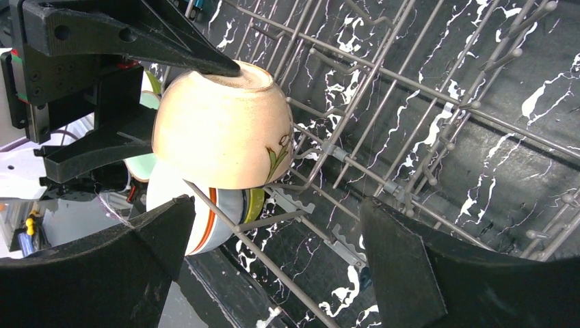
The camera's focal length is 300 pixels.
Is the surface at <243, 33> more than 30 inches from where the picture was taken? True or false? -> False.
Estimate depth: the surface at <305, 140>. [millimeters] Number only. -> 361
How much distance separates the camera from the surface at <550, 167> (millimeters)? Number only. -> 238
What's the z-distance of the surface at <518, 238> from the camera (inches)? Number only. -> 9.8
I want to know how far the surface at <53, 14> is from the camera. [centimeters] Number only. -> 14.0
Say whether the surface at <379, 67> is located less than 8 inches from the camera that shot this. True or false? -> False.
